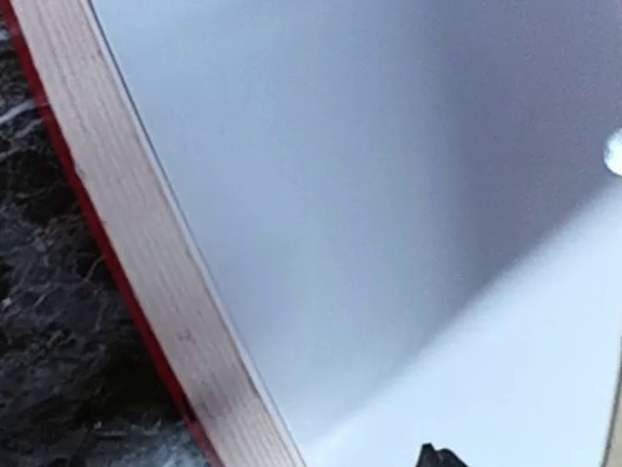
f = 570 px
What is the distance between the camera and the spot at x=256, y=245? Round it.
6 inches

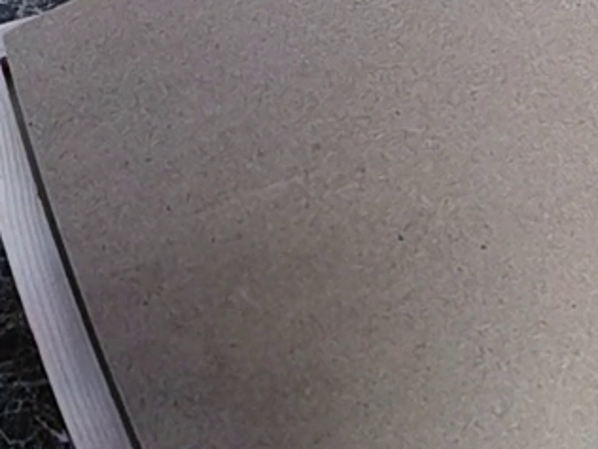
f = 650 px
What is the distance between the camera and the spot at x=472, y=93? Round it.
7 inches

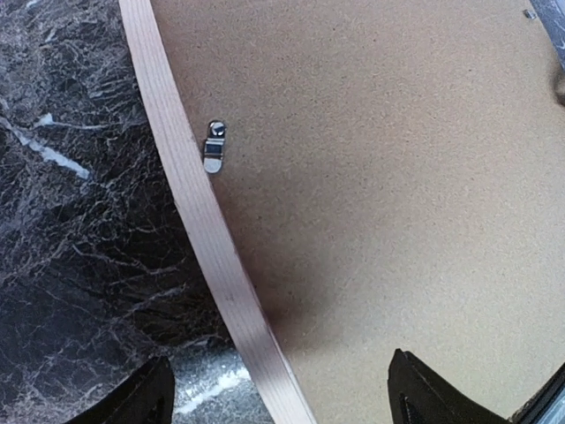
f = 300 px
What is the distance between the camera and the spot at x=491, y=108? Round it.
6 inches

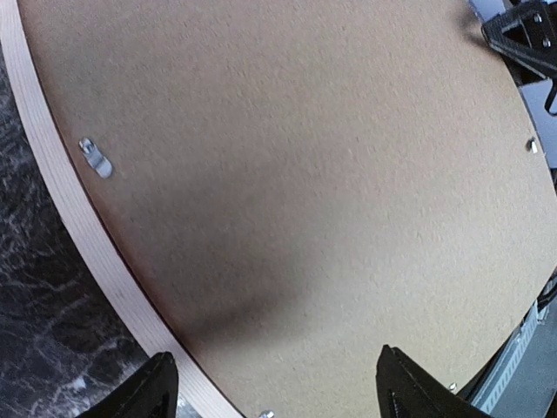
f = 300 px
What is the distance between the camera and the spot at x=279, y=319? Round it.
5 inches

